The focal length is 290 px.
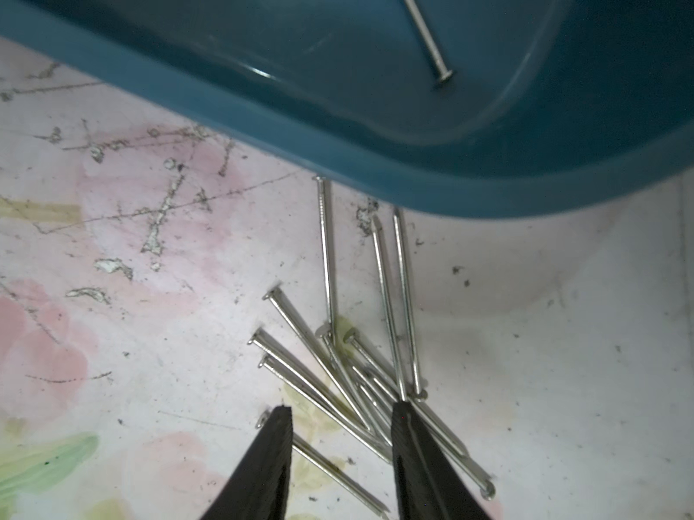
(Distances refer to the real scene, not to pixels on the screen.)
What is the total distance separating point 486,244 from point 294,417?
0.107 meters

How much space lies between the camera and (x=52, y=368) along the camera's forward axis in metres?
0.138

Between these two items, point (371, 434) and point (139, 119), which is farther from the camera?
point (371, 434)

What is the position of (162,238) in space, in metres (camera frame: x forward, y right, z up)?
(0.119, -0.077, 0.008)

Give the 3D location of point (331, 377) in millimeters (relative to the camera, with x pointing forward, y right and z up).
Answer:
(125, -7, -46)

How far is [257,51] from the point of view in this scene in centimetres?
9.7

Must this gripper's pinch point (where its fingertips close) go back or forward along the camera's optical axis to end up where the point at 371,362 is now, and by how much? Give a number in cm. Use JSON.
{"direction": "forward", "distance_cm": 2.5}

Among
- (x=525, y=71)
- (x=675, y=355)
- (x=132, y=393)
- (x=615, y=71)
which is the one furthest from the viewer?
(x=132, y=393)

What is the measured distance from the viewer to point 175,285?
12.3cm

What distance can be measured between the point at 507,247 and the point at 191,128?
0.414 feet

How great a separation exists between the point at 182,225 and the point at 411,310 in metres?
0.098

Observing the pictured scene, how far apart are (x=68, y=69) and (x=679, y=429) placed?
10.74 inches

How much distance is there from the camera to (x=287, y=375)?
0.128 meters

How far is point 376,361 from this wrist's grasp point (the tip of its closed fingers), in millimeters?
32

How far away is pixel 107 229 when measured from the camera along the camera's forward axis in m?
0.120

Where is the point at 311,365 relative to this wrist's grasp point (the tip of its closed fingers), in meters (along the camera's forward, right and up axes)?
(0.031, -0.014, 0.006)

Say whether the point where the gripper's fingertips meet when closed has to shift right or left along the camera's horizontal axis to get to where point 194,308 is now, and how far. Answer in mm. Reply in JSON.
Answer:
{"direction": "left", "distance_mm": 64}

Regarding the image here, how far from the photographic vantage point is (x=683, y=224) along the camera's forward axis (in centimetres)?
10.4

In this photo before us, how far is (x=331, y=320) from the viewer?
12.0 centimetres

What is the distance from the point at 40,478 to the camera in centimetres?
15.4

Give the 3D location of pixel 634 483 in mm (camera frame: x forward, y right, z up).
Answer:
(127, 120, -88)

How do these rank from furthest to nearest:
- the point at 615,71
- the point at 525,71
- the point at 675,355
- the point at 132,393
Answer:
the point at 132,393, the point at 675,355, the point at 525,71, the point at 615,71

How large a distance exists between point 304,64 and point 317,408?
0.128 metres

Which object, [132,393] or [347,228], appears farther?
[132,393]

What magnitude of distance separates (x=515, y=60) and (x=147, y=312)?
6.57 inches

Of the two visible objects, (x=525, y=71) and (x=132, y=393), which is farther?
(x=132, y=393)

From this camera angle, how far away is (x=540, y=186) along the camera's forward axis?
1.66 inches
